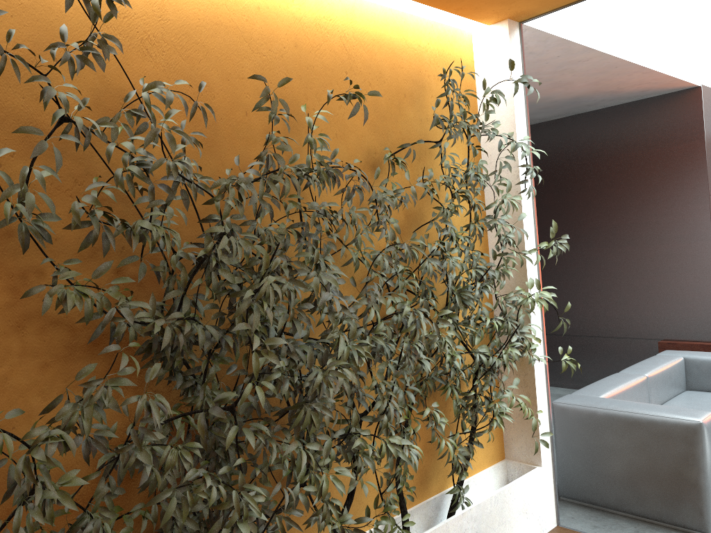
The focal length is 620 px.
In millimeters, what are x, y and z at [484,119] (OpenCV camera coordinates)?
(772, -884, 3691)

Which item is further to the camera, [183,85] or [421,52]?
[421,52]

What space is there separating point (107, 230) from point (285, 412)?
3.21 ft

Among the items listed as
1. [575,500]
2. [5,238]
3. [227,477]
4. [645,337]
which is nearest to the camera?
[5,238]

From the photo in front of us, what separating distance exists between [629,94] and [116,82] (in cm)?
509

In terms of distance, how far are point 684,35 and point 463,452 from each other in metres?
4.51

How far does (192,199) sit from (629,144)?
17.3 ft

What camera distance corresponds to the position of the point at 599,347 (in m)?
6.61

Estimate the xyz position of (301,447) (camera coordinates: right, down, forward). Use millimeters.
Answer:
(-202, 680, 2307)

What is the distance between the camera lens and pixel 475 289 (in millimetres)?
3109

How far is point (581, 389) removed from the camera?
4242 mm

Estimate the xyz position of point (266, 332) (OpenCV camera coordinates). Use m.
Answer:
(-0.32, 0.24, 2.18)

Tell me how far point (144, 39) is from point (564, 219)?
5.46 meters

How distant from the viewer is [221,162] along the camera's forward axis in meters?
2.49

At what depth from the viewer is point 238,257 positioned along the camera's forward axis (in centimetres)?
232

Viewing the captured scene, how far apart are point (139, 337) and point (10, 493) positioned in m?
0.69

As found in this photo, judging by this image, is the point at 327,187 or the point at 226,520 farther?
the point at 327,187

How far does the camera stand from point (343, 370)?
7.60ft

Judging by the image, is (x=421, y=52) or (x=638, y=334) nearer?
(x=421, y=52)

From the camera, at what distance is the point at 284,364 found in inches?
80.4

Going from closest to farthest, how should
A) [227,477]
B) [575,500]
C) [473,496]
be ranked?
[227,477] < [473,496] < [575,500]

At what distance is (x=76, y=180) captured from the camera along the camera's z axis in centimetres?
210

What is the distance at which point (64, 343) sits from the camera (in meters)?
2.06
